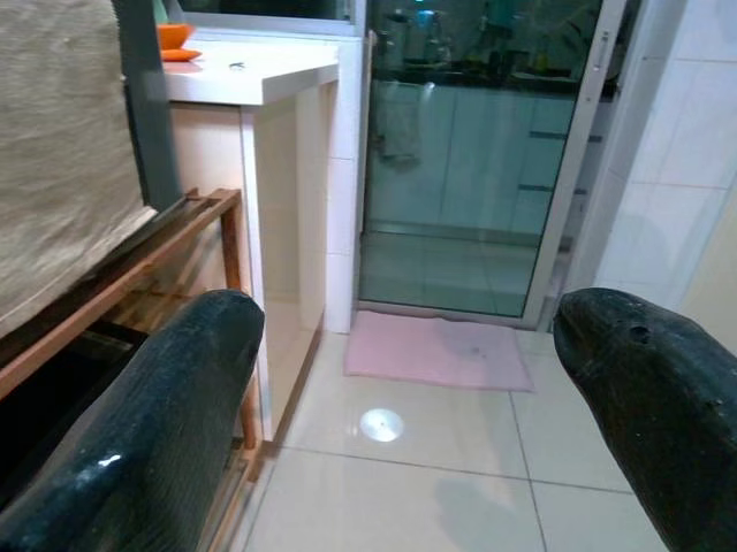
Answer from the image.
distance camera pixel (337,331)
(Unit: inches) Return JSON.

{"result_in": 55.1}

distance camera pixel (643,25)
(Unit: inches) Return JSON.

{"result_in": 41.4}

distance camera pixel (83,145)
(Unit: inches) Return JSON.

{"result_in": 15.6}

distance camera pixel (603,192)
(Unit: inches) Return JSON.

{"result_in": 48.0}

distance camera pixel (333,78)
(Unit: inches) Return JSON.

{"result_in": 41.2}

